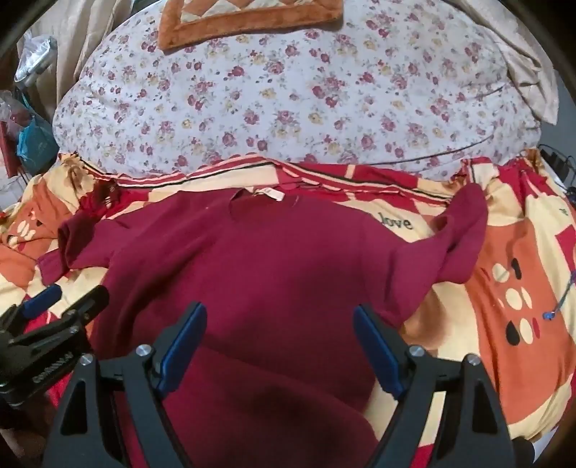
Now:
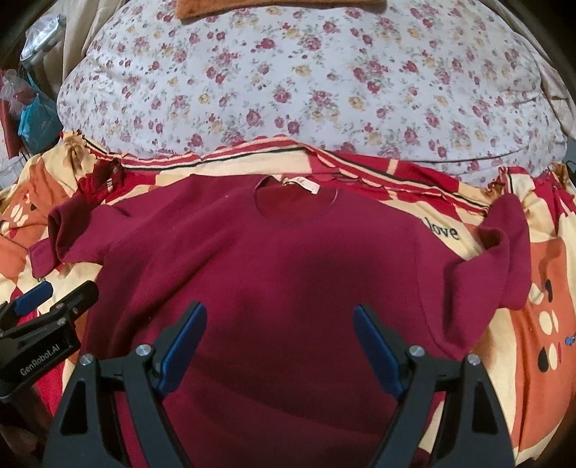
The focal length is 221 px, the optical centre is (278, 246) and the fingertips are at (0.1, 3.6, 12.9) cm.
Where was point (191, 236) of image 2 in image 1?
[179, 241]
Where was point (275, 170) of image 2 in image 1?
[248, 184]
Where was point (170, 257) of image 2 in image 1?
[162, 258]
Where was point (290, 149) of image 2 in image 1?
[260, 164]
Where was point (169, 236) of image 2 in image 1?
[162, 242]
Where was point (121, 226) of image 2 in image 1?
[122, 237]
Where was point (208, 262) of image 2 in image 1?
[192, 260]
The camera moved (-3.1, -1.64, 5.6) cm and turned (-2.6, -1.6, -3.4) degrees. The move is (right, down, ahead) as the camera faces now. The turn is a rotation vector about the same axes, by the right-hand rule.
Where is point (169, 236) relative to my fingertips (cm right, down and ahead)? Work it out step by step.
Same point in image 1: (162, 242)
Lens distortion: large, but it has little effect on this depth
With the camera's turn undone = (162, 242) rotated by (2.6, 1.6, 3.4) degrees = (170, 225)
Parallax in y = 225 - 236 = -11 px
Pixels from centre = 225 - 246 = -21 px
Depth = (focal length · move down - pixels from centre · move ahead) / parallax = (221 · (-1.64) - (-21) · 5.6) / (-11) = (-362.44 - (-117.6)) / (-11) = -244.84 / (-11) = 22.3 cm
Right of the camera ≈ -12.1 cm
Down from the camera ≈ -1.1 cm
From the fingertips = (right, down, depth) - fingertips = (-12.1, -1.1, 22.3) - (0.1, 3.6, 12.9) = (-12.2, -4.7, 9.4) cm
Is that point where the fingertips would close? no
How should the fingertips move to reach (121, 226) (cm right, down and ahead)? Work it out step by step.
Same point in image 1: (122, 237)
Lens distortion: too large to triangulate
Depth by eye ≈ 22.5 cm
Right of the camera ≈ -19.6 cm
Down from the camera ≈ -2.4 cm
From the fingertips = (right, down, depth) - fingertips = (-19.6, -2.4, 22.5) - (0.1, 3.6, 12.9) = (-19.7, -6.0, 9.6) cm
Is that point where the fingertips would close? no
